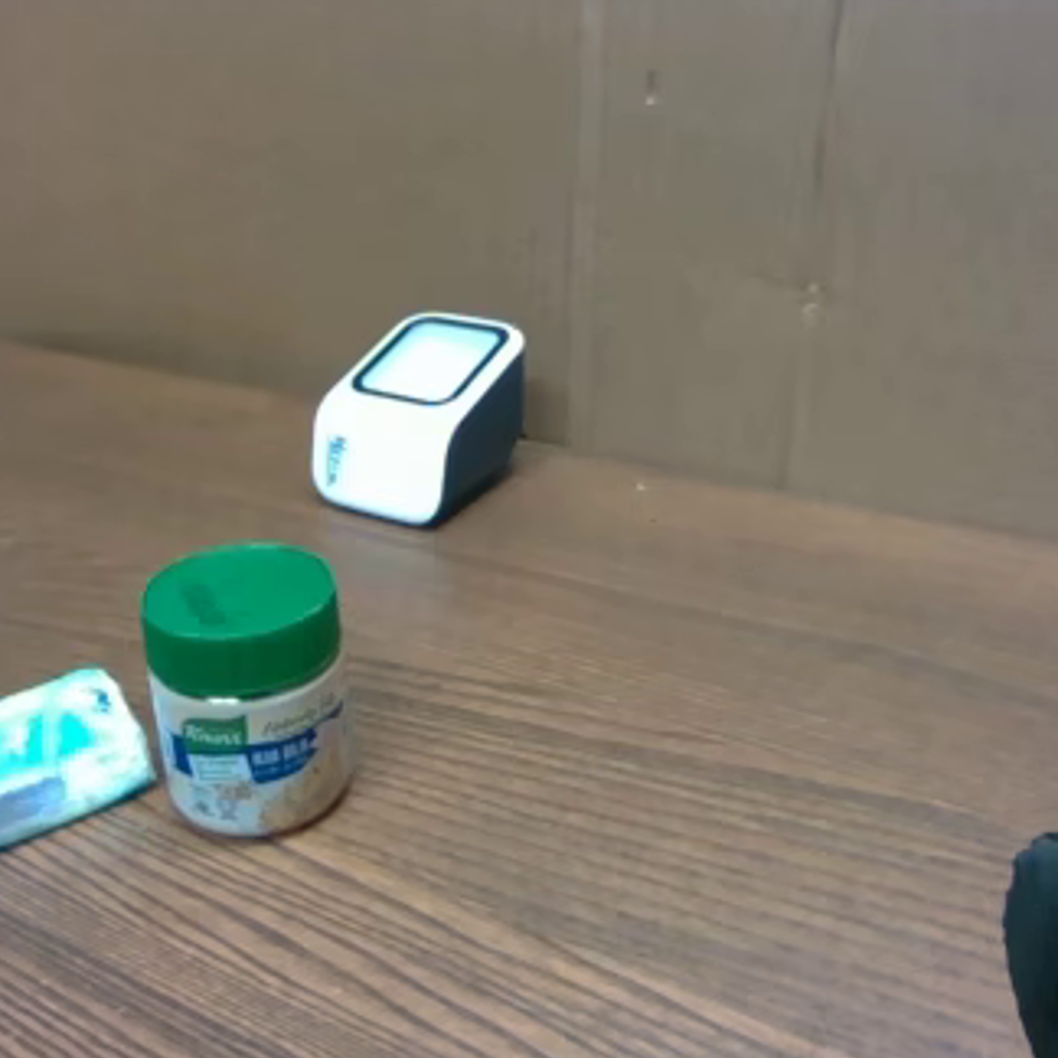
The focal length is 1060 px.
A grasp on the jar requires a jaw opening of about 6.3 cm.
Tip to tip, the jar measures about 10.0 cm.
